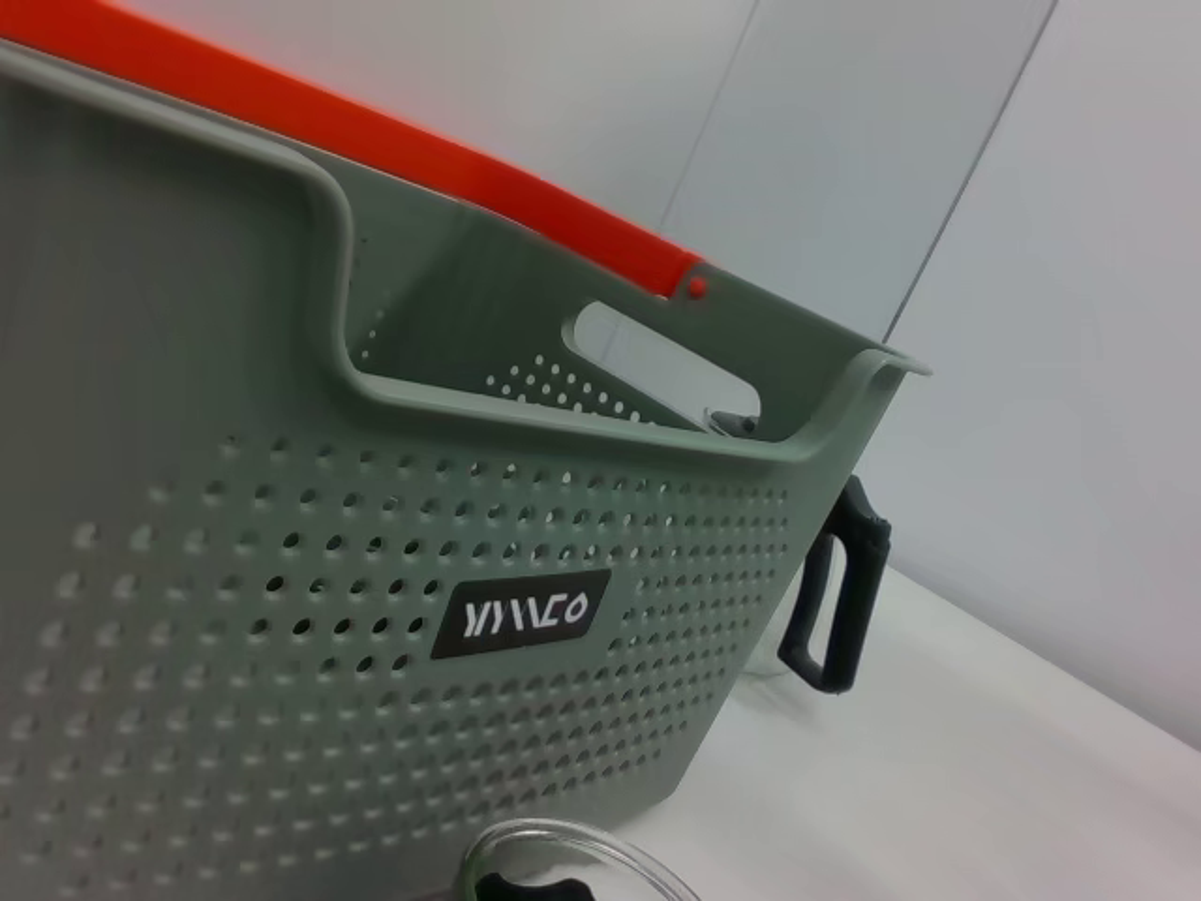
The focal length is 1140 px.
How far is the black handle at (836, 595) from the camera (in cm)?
57.9
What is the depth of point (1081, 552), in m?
0.90
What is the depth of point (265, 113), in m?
0.46
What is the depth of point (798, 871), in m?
0.45
